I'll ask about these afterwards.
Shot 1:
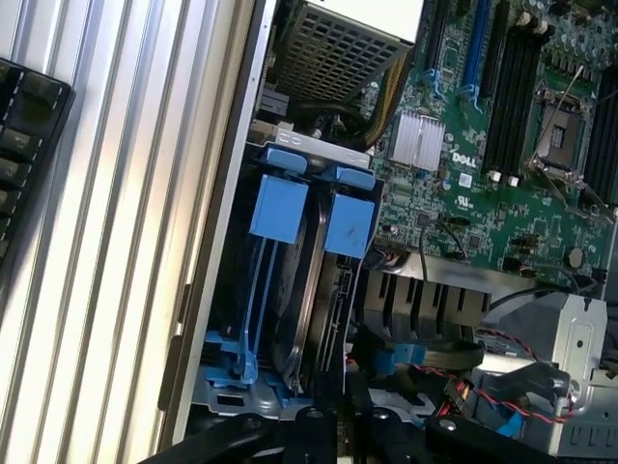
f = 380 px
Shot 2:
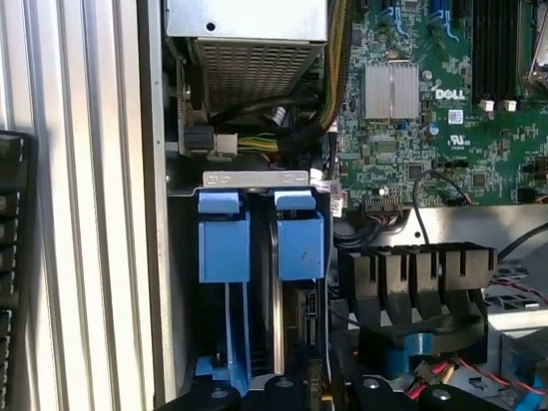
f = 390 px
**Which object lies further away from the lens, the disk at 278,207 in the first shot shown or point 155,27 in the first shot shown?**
Point 155,27 in the first shot shown sits farther back.

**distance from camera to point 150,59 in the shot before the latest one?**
Approximately 11.4 inches.

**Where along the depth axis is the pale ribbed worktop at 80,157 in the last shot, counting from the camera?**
About 12.0 inches.

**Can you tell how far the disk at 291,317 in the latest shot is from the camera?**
It's about 7.0 inches away.

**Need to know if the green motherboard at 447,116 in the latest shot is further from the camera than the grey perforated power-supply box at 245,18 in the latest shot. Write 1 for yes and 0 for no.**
1

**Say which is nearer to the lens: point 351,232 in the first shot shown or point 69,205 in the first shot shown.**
Point 351,232 in the first shot shown, by the look of it.

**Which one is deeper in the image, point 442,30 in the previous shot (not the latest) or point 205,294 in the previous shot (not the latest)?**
Point 442,30 in the previous shot (not the latest) sits farther back.

